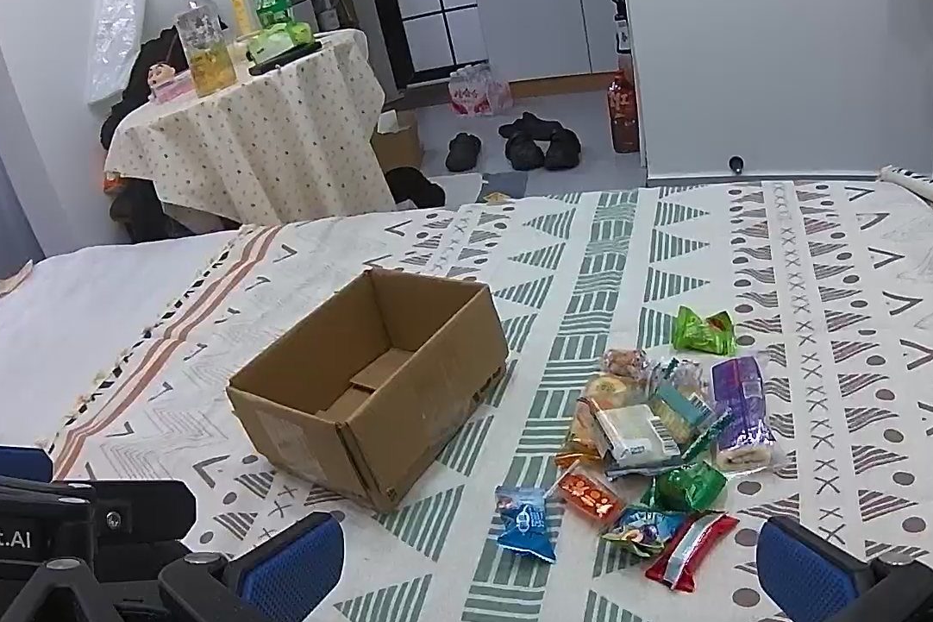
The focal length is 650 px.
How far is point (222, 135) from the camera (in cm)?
101.6
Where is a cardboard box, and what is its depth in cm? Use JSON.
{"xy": [369, 408], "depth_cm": 44.2}
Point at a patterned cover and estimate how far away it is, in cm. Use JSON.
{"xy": [925, 416], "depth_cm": 46.4}
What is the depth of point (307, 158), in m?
1.115
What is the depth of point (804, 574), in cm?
10.5
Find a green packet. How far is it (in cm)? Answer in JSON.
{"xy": [714, 335], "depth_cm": 58.2}
